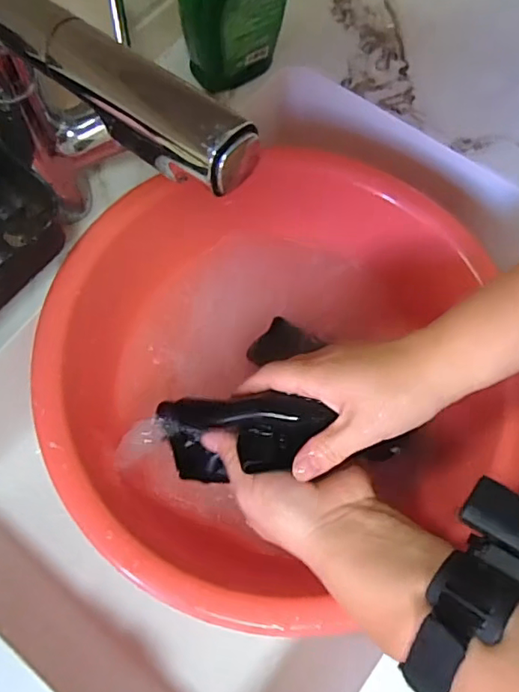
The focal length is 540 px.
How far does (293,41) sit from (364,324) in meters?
0.28

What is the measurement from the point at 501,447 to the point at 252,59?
1.230 feet

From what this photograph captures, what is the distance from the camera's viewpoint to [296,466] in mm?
342

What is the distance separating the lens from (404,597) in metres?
0.28

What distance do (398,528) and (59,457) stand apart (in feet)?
0.71

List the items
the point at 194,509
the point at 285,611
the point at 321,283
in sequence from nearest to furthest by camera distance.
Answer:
the point at 285,611 < the point at 194,509 < the point at 321,283

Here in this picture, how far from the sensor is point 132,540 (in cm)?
34.5

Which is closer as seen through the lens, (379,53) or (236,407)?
(236,407)

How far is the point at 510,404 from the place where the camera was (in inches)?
15.56

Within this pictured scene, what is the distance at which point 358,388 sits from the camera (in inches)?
12.98

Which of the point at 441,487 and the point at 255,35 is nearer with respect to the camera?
the point at 441,487

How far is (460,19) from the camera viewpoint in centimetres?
56.6

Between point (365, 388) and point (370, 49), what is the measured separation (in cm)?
37.1

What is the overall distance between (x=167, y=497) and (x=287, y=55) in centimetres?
41.8

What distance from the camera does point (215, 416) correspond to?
0.36 metres

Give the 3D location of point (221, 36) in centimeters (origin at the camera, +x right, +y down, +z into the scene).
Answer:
(-3.2, -25.6, 43.7)

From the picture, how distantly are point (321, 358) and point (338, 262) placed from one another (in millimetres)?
187

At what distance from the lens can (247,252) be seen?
50.2 centimetres

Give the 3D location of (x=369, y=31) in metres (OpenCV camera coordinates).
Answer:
(0.108, -0.310, 0.530)

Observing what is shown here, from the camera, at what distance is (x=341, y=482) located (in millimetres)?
344

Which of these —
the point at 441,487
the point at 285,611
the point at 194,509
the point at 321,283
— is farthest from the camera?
the point at 321,283

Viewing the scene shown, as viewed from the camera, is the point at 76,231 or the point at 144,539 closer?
the point at 144,539

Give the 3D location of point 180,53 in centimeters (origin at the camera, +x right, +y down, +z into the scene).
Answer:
(-7.7, -28.4, 51.1)
